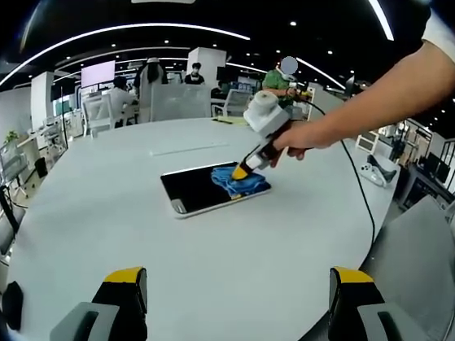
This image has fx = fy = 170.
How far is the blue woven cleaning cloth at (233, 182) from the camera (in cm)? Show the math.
Physical size ~ 12.8 cm
Opposite edges: (213, 182), (266, 182)
Apparent size = 266 - 213 = 53 px
Distance from the camera = focal length * physical size / apparent size = 170 * 12.8 / 53 = 41.1 cm
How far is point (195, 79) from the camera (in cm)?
400.8
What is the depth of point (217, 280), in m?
0.213
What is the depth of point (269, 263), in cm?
24.4
